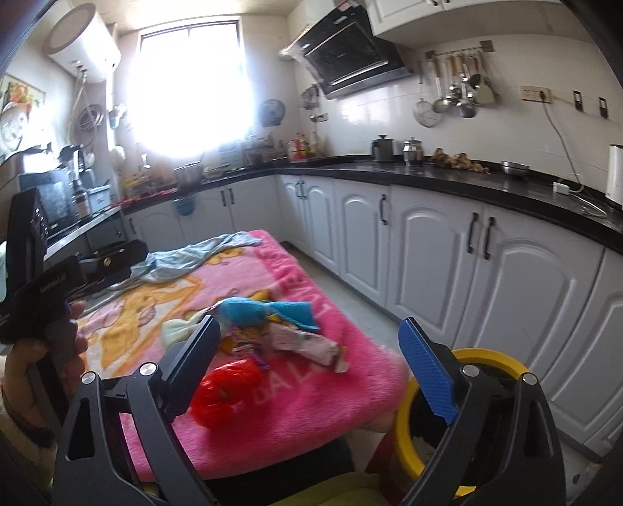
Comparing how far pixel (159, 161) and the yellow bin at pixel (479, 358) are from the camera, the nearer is the yellow bin at pixel (479, 358).
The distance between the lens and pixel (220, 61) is 1.71 metres.
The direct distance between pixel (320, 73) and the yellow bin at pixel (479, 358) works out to 2.02 metres.
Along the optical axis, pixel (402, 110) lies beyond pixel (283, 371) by 0.89 metres.
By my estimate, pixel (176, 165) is 1.86 metres from the camera.
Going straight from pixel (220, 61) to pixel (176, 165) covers 1.20 metres.
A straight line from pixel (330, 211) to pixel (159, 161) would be 1.69 metres long.
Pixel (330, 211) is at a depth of 1.30 metres.
